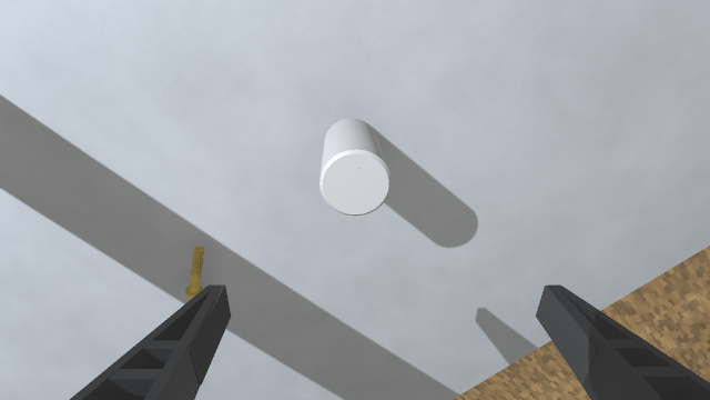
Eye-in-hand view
Question: Of the cylinder near (354, 169) and the bolt near (195, 273), which sits deeper in the scene?
(A) the cylinder (B) the bolt
Answer: B

Question: Q: distance between the bolt near (195, 273) and the cylinder near (354, 169)?
(A) 13.8 cm (B) 30.3 cm (C) 66.3 cm
Answer: A

Question: i need the depth for the spot at pixel (239, 305)
(A) 23.3 cm (B) 41.9 cm
Answer: A

Question: Give me the range from the camera to the spot at pixel (189, 243).
(A) 21.0 cm (B) 37.5 cm
Answer: A

Question: The spot at pixel (408, 23) — depth?
(A) 8.7 cm (B) 30.2 cm (C) 16.2 cm (D) 56.0 cm
Answer: C

